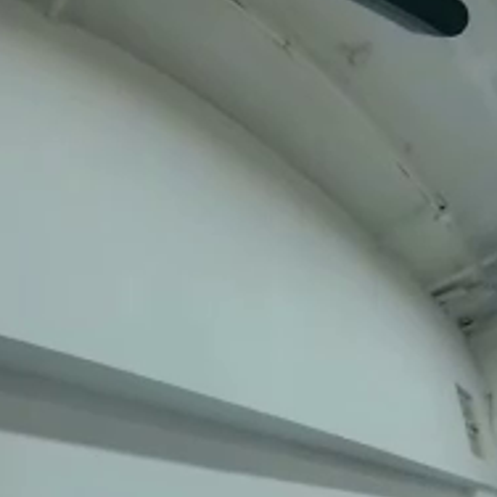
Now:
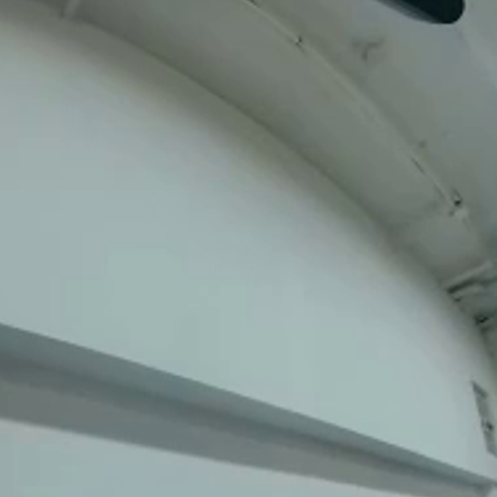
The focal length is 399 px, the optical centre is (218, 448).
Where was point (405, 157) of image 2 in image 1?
[389, 163]
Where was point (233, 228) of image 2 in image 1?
[218, 233]
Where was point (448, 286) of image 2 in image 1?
[431, 290]
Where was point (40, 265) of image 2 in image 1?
[23, 269]
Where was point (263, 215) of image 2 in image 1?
[247, 220]
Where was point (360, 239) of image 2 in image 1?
[344, 244]
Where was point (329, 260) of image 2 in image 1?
[313, 265]
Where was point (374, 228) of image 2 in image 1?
[357, 234]
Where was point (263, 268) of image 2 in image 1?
[247, 273]
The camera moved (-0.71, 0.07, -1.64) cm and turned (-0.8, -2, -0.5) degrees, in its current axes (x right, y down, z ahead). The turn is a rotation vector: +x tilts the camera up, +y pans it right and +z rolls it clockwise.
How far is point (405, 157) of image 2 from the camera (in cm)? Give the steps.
Same point in image 1: (389, 163)
Lens distortion: too large to triangulate
Estimated depth ≈ 421.5 cm
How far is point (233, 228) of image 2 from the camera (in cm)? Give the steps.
Same point in image 1: (218, 233)
Lens distortion: too large to triangulate
Estimated depth ≈ 300.4 cm
